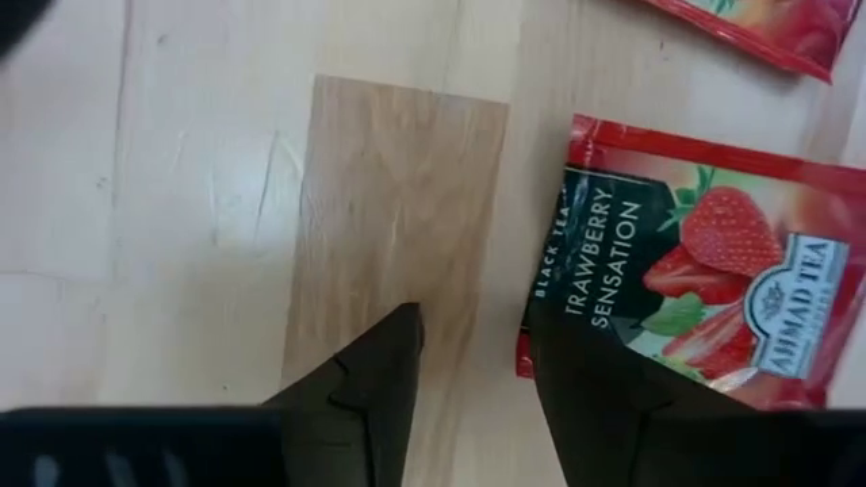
Query: From fingertips to the red strawberry tea packet near (705, 256), what's the distance?
Result: Straight-line range from the fingertips to the red strawberry tea packet near (705, 256): 54 millimetres.
